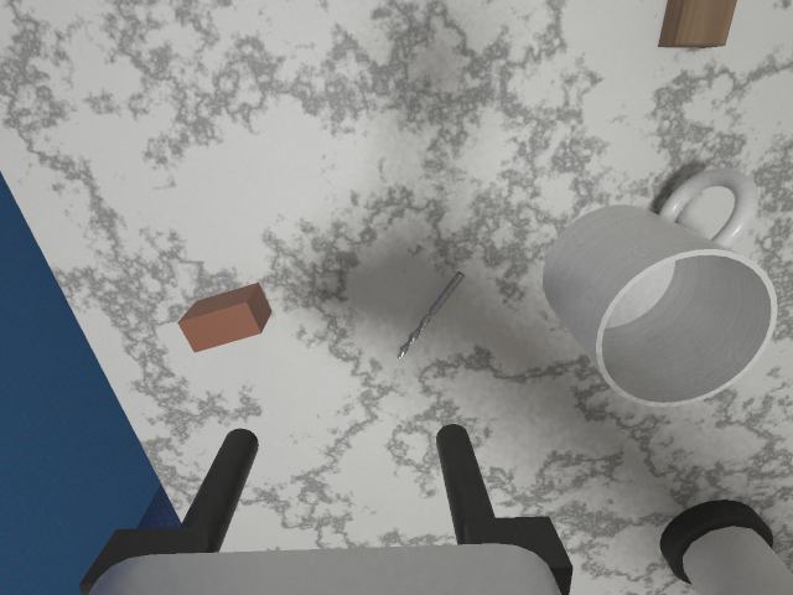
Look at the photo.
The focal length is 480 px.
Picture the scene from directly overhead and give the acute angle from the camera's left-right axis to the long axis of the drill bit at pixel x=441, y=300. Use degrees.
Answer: 57
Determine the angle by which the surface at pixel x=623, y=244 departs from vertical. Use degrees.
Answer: 0
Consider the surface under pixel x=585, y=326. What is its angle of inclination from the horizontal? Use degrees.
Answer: 90
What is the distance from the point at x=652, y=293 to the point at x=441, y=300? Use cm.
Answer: 15
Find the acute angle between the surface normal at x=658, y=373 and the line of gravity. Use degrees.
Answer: 90
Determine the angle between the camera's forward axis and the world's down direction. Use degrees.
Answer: 24
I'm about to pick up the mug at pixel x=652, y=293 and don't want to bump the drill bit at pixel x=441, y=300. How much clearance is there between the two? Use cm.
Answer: 5
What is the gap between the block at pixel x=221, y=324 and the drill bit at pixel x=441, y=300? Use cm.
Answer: 9
